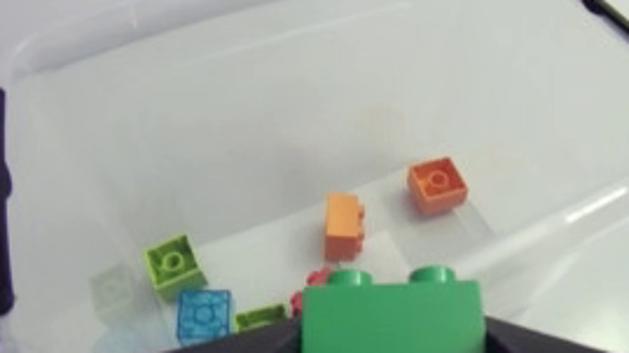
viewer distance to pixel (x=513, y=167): 32 centimetres
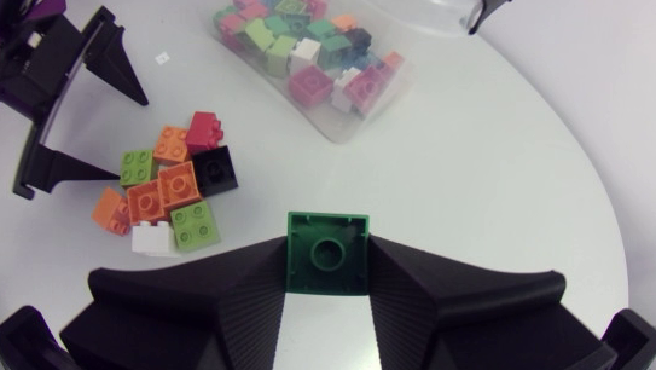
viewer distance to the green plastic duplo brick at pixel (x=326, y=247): 10 centimetres
